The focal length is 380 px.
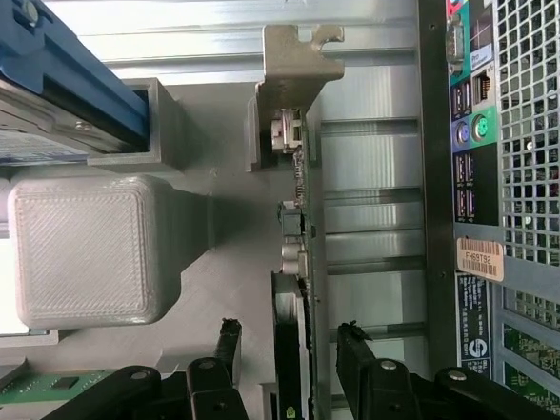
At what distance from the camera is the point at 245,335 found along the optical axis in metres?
0.211

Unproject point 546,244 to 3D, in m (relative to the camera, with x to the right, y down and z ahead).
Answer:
(0.099, 0.013, 0.139)

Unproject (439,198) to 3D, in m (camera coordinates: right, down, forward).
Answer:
(0.086, -0.006, 0.202)

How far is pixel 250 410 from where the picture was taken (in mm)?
212

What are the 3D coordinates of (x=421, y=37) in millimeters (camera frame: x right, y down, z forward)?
(75, -91, 200)

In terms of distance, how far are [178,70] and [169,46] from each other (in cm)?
1.5

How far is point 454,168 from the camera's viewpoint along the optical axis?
19.9 centimetres

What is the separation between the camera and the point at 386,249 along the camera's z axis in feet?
0.719

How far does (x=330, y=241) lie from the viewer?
0.218 meters

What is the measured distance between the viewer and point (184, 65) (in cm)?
21.3

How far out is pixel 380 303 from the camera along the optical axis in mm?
219

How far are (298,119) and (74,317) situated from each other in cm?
9.2

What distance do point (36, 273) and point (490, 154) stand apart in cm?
17.8

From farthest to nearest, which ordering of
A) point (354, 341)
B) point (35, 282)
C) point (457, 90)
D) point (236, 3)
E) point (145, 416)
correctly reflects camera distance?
point (236, 3) > point (457, 90) > point (354, 341) > point (145, 416) > point (35, 282)

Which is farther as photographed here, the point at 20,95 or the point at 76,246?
the point at 20,95

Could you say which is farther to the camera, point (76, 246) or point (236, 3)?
point (236, 3)

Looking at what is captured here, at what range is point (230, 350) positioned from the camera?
119 mm

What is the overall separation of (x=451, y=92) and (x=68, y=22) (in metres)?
0.215

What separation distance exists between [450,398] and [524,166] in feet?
0.332

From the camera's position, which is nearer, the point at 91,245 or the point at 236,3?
the point at 91,245

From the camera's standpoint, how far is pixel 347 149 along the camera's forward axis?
218mm

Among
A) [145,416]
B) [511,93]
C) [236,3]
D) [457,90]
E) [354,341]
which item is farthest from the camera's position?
[236,3]

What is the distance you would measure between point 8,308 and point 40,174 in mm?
71
